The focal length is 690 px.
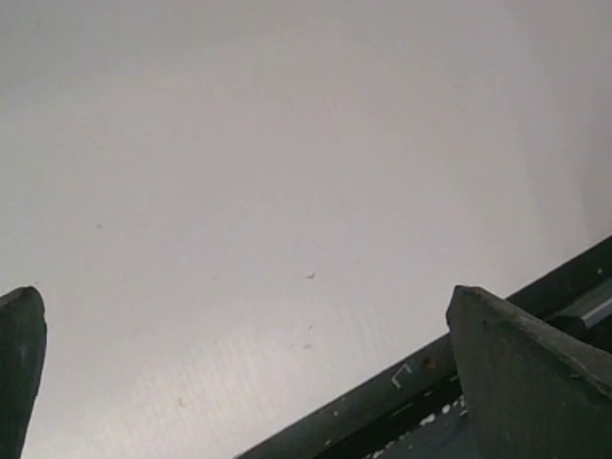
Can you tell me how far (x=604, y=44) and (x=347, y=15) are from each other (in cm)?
22.4

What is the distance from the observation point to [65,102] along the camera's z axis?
0.311 metres

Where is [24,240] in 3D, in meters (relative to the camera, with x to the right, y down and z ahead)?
(-0.126, 0.005, 0.301)

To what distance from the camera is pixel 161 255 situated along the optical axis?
33.5 cm

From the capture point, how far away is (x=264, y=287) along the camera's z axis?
0.366 m

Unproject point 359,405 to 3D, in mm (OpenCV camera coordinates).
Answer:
(30, 101, 401)

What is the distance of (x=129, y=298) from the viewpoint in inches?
12.87

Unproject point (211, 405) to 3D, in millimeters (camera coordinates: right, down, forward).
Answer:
(-48, 89, 349)

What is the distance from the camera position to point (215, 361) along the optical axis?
350 millimetres

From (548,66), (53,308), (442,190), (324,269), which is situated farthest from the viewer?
(548,66)

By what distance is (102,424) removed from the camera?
0.320 meters

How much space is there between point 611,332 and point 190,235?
313mm

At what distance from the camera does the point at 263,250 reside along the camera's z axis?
14.36 inches

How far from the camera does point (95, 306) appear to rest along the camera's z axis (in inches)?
12.53

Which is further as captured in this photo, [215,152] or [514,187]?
[514,187]

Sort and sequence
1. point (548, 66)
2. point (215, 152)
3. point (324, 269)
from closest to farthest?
point (215, 152) < point (324, 269) < point (548, 66)

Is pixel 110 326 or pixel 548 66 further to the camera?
pixel 548 66

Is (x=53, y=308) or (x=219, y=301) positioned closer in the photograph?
(x=53, y=308)

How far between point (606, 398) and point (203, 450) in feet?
0.942

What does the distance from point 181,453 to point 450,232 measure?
20.7 centimetres

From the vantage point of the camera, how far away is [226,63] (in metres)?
0.354

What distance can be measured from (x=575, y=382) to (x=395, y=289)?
0.315 meters

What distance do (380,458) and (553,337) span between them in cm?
31.0
